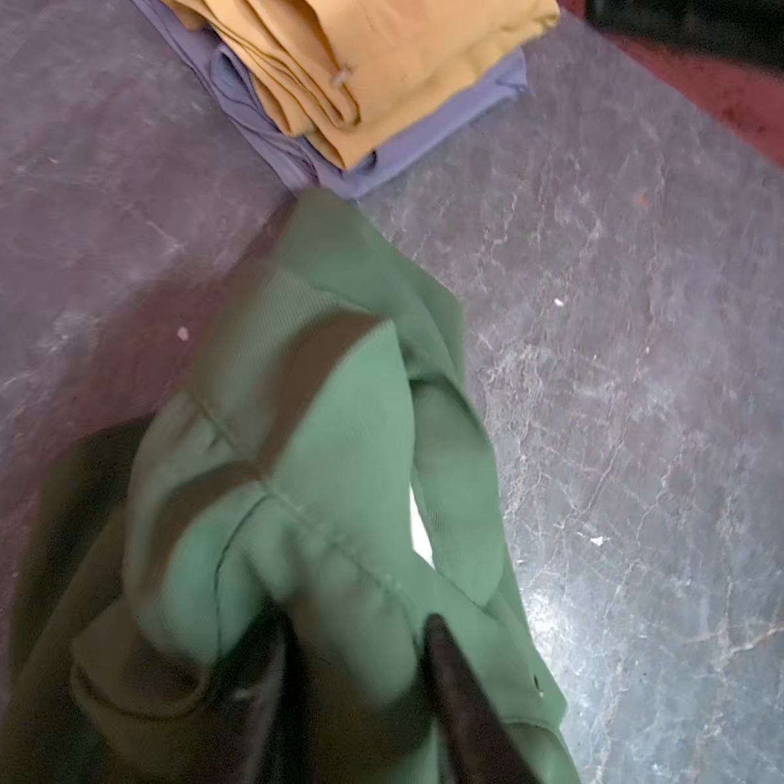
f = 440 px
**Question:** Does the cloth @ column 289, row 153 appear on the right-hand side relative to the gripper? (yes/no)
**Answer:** No

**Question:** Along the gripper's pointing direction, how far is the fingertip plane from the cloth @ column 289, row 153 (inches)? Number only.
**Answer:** 10.1

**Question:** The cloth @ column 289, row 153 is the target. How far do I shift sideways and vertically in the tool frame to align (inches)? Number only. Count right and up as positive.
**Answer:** -1.7, 3.4

